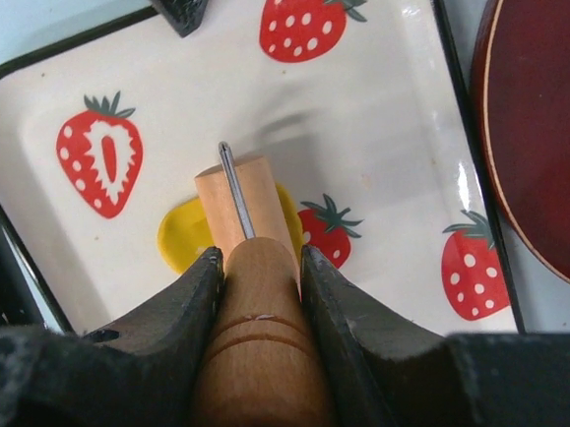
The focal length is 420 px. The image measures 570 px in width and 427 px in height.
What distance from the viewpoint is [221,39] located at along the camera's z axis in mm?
229

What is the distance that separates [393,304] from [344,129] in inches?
4.78

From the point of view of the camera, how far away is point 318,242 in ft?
0.875

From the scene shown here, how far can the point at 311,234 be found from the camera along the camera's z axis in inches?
10.42

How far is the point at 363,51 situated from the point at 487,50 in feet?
0.220

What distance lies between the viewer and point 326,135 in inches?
9.91

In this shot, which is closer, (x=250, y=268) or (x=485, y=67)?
(x=250, y=268)

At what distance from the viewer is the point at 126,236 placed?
24.4 cm

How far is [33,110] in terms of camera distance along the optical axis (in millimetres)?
219

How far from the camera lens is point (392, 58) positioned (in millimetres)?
248

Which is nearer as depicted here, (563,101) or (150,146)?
(150,146)

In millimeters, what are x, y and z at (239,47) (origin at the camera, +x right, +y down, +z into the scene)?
(-25, -92, 232)

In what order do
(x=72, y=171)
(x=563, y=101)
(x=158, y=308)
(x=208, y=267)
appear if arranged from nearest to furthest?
(x=158, y=308) < (x=208, y=267) < (x=72, y=171) < (x=563, y=101)

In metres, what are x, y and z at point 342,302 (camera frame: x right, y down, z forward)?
(0.012, 0.020, 0.095)

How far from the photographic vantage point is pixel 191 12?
20.6cm

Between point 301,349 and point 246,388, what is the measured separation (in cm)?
1.8

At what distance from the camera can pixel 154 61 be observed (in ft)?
0.738

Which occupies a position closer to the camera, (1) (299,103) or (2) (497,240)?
(1) (299,103)

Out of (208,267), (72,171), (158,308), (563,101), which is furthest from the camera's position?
(563,101)

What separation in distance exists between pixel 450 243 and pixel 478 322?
0.211 feet

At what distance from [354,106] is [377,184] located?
50 millimetres

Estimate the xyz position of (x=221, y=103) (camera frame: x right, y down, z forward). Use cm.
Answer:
(-3.6, -6.2, 23.7)

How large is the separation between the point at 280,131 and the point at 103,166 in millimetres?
102
